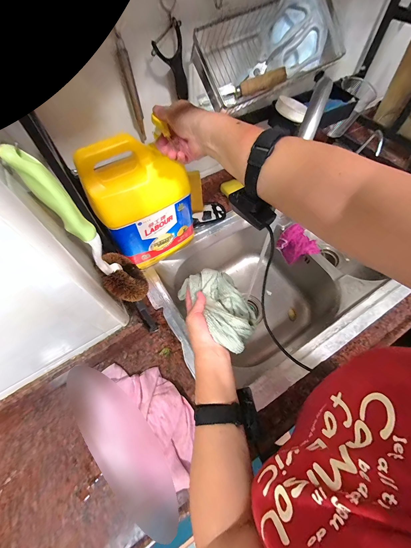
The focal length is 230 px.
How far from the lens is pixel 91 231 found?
283 millimetres

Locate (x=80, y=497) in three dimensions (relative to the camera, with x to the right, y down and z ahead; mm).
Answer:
(-206, 368, 377)

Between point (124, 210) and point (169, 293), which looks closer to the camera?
point (124, 210)

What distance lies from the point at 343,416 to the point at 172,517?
332 millimetres

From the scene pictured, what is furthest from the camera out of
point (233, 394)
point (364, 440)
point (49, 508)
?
point (49, 508)

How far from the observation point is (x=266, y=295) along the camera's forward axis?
2.541 ft

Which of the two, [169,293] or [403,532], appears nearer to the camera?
[403,532]

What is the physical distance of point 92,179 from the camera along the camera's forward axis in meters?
0.382

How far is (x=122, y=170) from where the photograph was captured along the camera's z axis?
1.303 feet

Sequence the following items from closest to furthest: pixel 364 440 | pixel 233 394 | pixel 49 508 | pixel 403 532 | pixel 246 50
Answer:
pixel 403 532
pixel 364 440
pixel 233 394
pixel 49 508
pixel 246 50

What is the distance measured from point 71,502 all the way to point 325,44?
0.962m

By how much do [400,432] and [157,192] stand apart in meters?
0.440

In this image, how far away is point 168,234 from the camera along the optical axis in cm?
52.0

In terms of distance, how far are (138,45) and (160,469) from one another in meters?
0.702

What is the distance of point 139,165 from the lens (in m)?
0.402

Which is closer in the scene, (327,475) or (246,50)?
(327,475)

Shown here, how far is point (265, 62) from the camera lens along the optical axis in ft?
1.388

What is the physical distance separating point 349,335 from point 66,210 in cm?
57.4

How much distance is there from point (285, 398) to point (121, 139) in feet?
1.818

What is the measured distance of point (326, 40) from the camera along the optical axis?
0.459 m

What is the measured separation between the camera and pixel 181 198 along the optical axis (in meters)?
0.460

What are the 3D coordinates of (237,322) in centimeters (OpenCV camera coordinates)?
(5.2, 7.8, 37.1)

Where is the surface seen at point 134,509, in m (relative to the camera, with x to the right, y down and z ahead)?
(-0.115, 0.378, 0.369)
